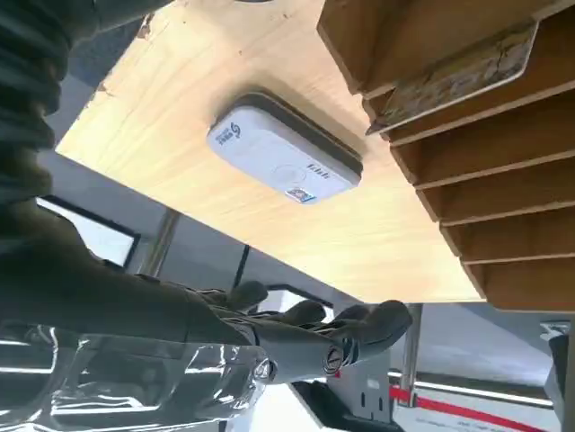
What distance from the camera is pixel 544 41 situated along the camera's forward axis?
140 mm

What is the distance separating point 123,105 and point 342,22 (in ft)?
0.873

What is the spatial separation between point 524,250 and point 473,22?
107mm

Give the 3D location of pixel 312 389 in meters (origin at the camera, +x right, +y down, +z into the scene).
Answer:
(0.096, 0.655, 1.458)

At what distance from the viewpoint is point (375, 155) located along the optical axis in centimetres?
34.4

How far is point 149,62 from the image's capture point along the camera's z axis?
30.7cm

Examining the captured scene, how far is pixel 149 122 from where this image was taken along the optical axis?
0.383 m

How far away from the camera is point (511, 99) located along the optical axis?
5.36 inches

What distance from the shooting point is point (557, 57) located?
13.1cm

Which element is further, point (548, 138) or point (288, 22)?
point (288, 22)

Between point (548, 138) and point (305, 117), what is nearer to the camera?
point (548, 138)

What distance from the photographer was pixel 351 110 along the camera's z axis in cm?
29.8

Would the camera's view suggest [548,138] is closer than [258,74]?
Yes

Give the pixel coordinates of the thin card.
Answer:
(454, 79)

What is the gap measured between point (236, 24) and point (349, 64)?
0.393 ft

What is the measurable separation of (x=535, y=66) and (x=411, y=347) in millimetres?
2131

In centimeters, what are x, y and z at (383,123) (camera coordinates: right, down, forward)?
(3.3, -3.2, 13.3)

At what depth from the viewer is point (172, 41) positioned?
28.1 cm
